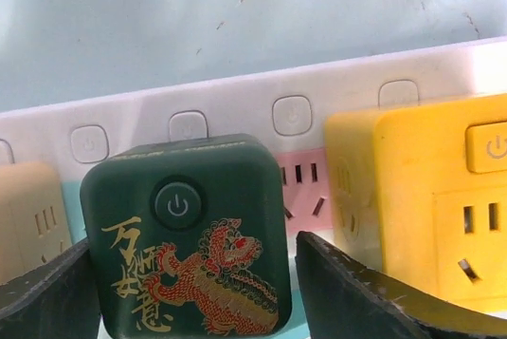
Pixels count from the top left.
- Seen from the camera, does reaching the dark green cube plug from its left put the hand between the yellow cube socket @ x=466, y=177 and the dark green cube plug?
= no
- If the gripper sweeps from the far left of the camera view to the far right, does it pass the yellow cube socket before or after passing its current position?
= after
